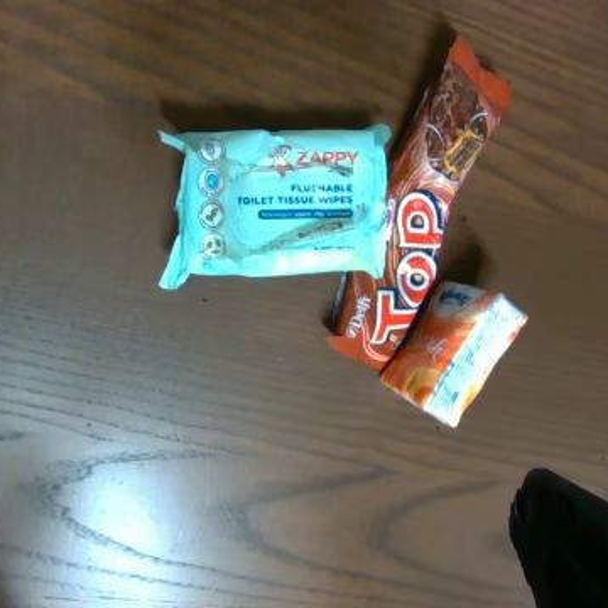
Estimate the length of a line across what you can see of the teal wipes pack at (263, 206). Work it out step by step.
Actual span ≈ 10.8 cm
Edges: (178, 210), (384, 202)
Span in the image = √((384 - 178)² + (210 - 202)²) = 206 px
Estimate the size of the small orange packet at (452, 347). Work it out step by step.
Actual span ≈ 7.0 cm
Edges: (416, 403), (490, 292)
Span in the image = √((490 - 416)² + (403 - 292)²) = 133 px
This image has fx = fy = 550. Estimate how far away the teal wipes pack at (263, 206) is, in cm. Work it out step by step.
Distance = focal length · actual span / span in the image = 550 · 10.8 / 206 = 28.8 cm
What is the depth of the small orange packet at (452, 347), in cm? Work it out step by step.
Distance = focal length · actual span / span in the image = 550 · 7.0 / 133 = 28.9 cm
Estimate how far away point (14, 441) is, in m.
0.298
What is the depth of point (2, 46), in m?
0.264
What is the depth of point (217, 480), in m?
0.326
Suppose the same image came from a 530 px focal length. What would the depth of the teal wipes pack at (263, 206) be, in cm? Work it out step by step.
Distance = focal length · actual span / span in the image = 530 · 10.8 / 206 = 27.8 cm
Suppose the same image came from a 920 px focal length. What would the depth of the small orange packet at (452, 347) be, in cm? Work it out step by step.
Distance = focal length · actual span / span in the image = 920 · 7.0 / 133 = 48.4 cm
